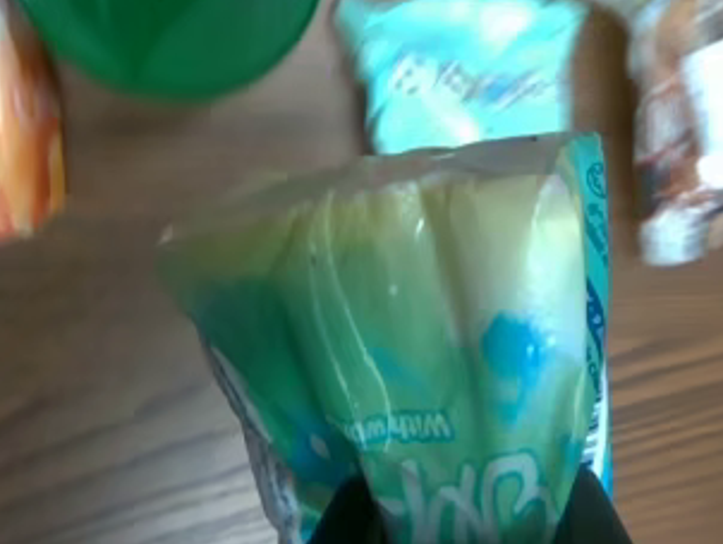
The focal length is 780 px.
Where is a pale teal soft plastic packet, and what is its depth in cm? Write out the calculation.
Location: (465, 49)
Opposite edges: (360, 72), (568, 61)
Apparent span = sqrt((568 - 360)**2 + (72 - 61)**2) = 208 px
Actual span ~ 6.9 cm
Depth = focal length * actual span / apparent span = 780 * 6.9 / 208 = 25.9 cm
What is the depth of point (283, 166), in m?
0.256
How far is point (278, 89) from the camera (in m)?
0.251
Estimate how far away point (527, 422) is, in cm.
7.6
